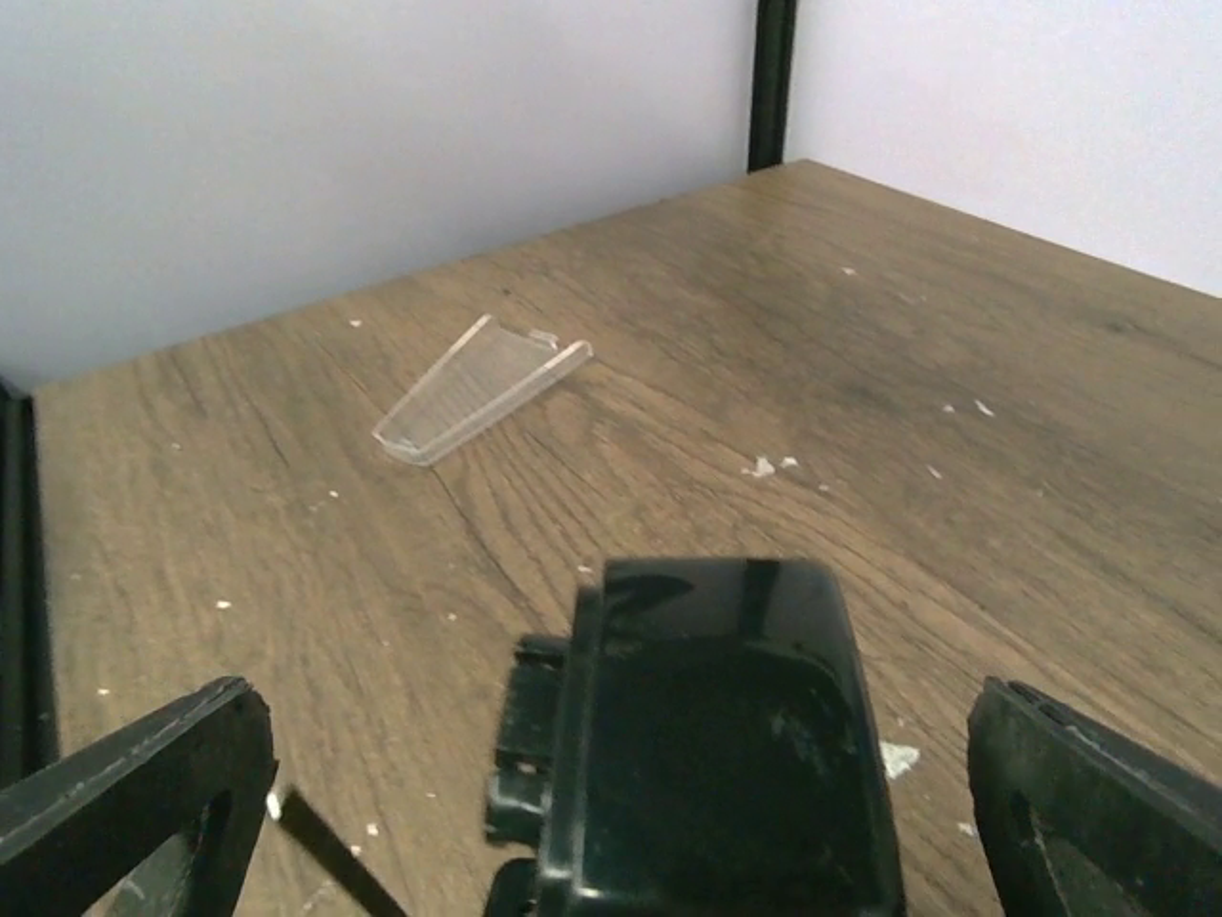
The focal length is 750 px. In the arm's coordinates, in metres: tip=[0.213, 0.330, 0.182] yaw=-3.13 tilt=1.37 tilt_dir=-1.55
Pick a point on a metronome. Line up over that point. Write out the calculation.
Metronome: at (716, 746)
Spot straight below the gripper: (619, 727)
Gap right in the image ≈ 0.010 m
Gap up in the image ≈ -0.020 m
Image right, in the arm's axes = (cos(yaw), sin(yaw)) = (cos(-3.13), sin(-3.13)) = (-1.000, -0.012)
Image up, in the arm's axes = (-sin(yaw), cos(yaw)) = (0.012, -1.000)
Move = gap right × image right + gap up × image up = 0.010 × (-1.000, -0.012) + (-0.020) × (0.012, -1.000) = (-0.010, 0.020) m
Target = tip + move = (0.213, 0.330) + (-0.010, 0.020) = (0.203, 0.350) m
Distance to move = √((-0.010)² + 0.020²) = 0.022 m
Already lined up (within 0.02 m)? 0.022 ≥ 0.02, so no
